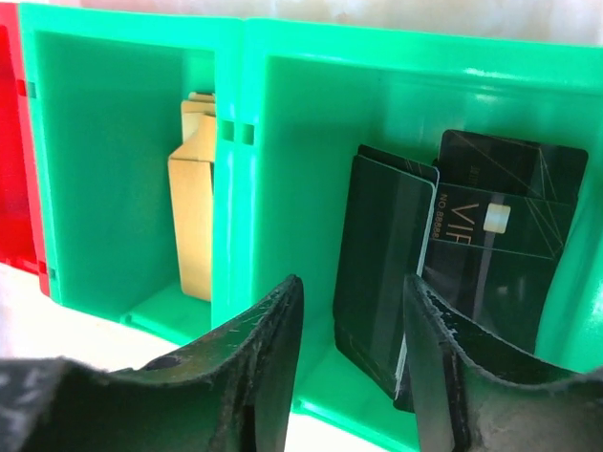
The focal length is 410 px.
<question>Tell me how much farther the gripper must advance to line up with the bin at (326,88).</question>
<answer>~2.2 inches.</answer>
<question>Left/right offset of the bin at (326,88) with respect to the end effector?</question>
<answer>Left: 0.4 inches.</answer>
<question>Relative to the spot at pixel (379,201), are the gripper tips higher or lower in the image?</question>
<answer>Lower.</answer>
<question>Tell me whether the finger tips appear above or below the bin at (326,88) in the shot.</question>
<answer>Below.</answer>
